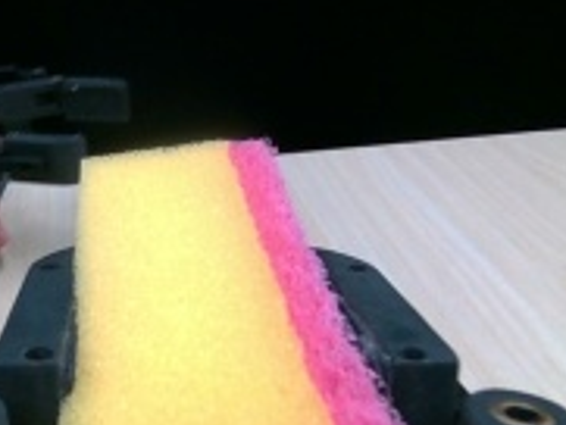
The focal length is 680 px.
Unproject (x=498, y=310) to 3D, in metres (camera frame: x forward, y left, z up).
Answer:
(0.394, -0.113, -0.054)

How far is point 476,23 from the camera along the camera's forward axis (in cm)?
119.3

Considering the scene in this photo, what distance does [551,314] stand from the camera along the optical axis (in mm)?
394

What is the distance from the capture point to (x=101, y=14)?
40.26 inches

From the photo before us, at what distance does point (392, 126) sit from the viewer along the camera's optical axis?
125.4 centimetres

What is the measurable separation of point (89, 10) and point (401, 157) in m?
0.655

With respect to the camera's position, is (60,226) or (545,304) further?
(60,226)

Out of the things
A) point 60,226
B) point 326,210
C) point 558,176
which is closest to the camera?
point 60,226

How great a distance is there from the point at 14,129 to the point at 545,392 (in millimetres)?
309

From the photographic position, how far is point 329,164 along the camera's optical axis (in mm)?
537

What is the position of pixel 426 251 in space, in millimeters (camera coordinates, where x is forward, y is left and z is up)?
(441, -85, -25)

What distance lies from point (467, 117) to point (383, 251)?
0.898m

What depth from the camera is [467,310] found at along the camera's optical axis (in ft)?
1.284

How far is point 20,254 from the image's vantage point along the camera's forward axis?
40.5 cm

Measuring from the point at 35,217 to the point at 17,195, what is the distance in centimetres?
3.7

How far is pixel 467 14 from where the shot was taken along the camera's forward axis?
3.873 ft

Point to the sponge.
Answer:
(214,392)

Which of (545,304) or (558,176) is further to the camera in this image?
(558,176)
